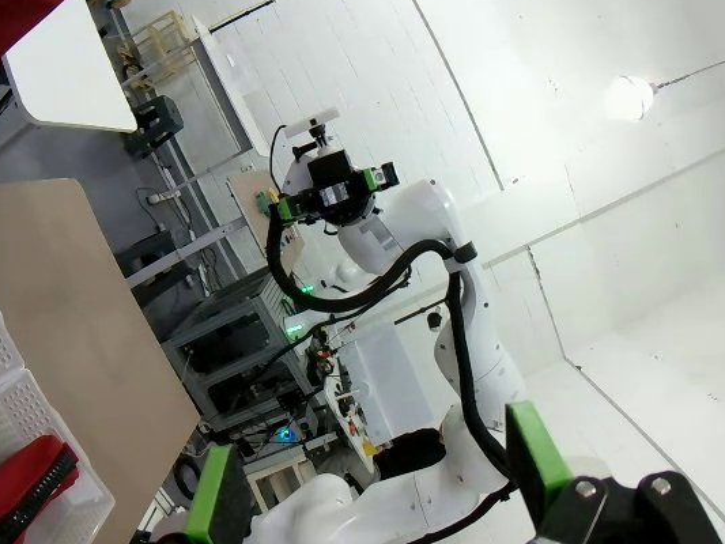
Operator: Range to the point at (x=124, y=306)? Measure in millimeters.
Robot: Roughly 1051 millimeters from the viewpoint.
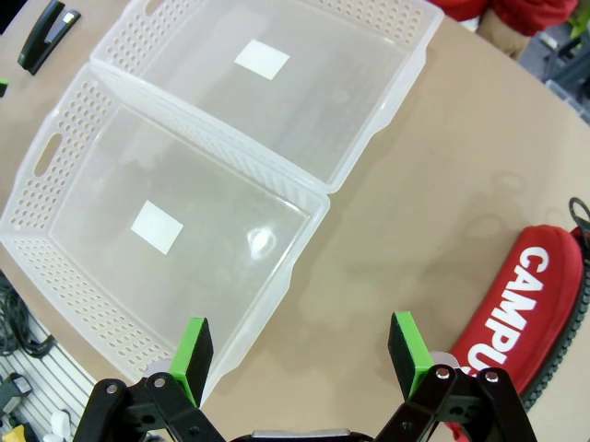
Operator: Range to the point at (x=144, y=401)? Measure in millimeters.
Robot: Roughly 83 millimeters from the viewpoint.
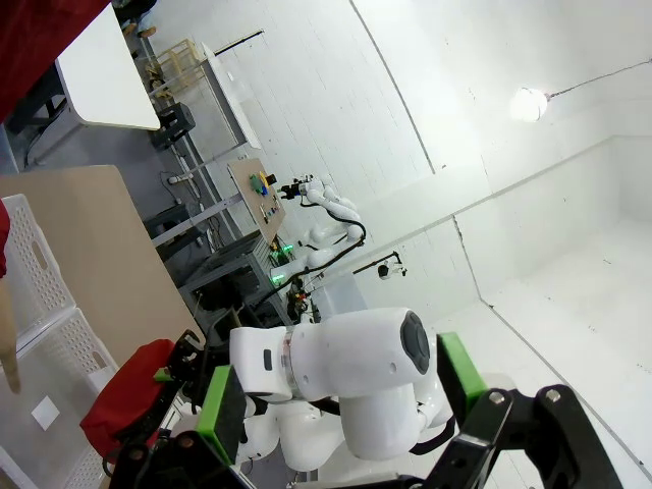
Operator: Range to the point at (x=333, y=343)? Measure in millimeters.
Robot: Roughly 356 millimeters from the viewpoint.
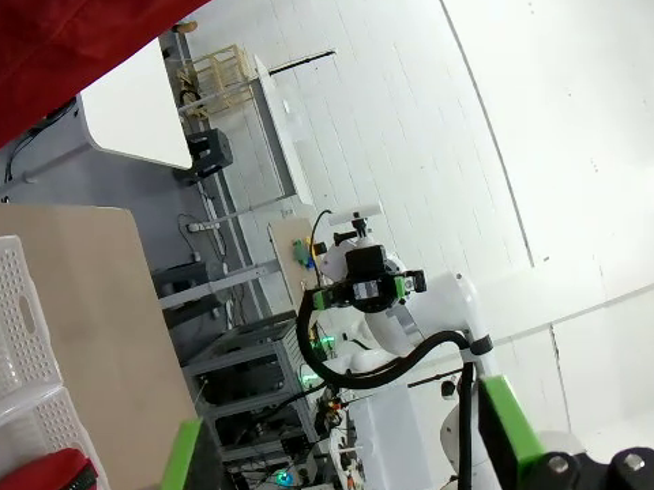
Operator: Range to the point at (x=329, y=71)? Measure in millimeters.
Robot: Roughly 4277 millimeters from the viewpoint.
